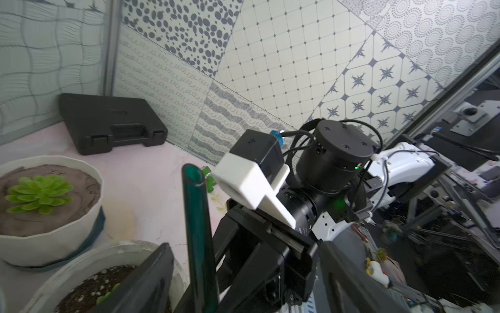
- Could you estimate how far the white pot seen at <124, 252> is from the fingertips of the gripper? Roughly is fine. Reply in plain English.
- I estimate 246mm.
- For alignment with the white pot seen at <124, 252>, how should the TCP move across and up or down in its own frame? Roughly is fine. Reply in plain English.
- It's 174mm to the left and 143mm down in the gripper's frame.
